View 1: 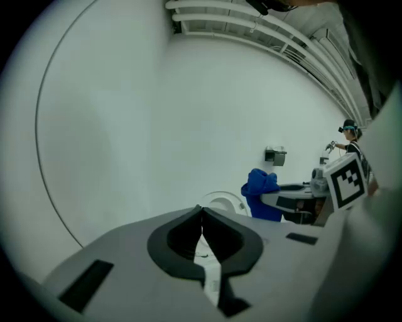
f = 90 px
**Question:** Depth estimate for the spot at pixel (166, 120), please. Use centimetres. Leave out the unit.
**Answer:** 71.7

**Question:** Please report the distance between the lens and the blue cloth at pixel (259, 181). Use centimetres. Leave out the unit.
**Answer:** 16.4

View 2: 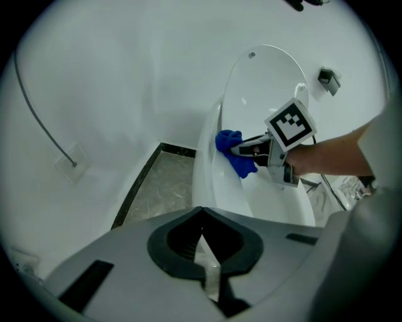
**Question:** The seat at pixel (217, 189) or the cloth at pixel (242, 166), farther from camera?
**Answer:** cloth

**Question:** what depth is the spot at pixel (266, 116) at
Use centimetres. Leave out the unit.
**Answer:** 29.6

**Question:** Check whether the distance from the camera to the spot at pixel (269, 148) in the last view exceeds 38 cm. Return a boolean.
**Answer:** false

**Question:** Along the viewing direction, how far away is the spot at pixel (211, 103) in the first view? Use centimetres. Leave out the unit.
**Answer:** 72.5

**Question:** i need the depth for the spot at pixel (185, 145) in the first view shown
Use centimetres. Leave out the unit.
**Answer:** 74.1

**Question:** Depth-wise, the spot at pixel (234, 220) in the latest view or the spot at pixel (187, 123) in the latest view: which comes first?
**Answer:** spot at pixel (234, 220) in the latest view

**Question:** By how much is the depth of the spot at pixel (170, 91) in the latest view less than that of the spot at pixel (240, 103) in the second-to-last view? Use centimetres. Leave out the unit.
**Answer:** 22.7

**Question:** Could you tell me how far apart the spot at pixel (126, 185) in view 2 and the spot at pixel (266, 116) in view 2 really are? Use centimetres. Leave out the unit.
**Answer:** 72.3

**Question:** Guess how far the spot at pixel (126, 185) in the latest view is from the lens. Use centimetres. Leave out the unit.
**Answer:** 42.4

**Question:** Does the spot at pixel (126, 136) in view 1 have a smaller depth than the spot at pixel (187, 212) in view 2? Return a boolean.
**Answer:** false

